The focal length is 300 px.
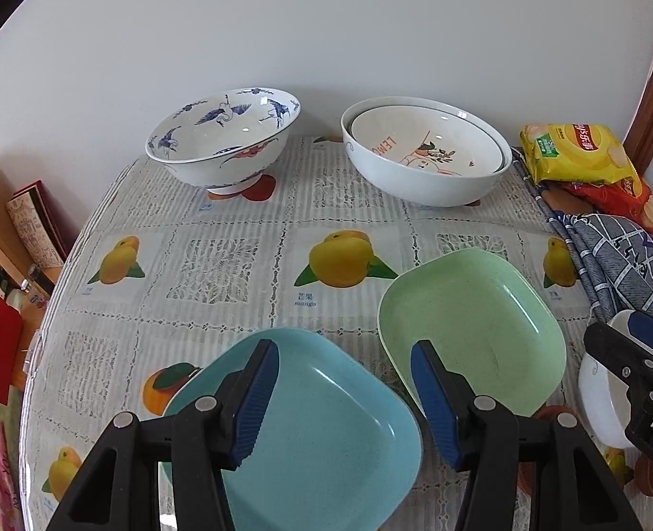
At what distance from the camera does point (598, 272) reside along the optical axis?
0.698ft

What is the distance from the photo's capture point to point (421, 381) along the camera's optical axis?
0.097 meters

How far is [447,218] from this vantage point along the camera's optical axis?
0.288 meters

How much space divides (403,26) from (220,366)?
0.429 meters

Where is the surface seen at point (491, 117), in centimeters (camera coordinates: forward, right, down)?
(37.4, 25.8, -23.9)

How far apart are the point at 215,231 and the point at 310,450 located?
22.5cm

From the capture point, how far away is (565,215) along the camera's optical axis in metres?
0.266

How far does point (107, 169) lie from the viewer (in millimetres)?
424

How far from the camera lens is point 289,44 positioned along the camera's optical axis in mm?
309

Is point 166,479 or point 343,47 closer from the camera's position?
point 166,479

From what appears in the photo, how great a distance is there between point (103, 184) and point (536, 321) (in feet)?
2.293

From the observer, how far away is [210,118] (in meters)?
0.345

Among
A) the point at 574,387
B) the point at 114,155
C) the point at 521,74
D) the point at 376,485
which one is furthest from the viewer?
the point at 114,155

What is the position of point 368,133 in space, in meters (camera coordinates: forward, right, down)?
(0.338, 0.050, -0.163)

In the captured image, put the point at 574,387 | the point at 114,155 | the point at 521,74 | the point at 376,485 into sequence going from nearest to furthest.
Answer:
the point at 376,485, the point at 574,387, the point at 521,74, the point at 114,155

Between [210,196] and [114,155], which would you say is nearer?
[210,196]

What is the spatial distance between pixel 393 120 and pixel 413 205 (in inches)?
5.24

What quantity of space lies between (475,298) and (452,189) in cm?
10.1

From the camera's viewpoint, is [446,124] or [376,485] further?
[446,124]

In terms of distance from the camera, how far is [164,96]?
34.6cm

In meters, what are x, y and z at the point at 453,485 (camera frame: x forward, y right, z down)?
(0.147, 0.085, 0.151)

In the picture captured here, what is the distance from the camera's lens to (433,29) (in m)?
0.283

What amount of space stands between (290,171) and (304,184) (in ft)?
0.116
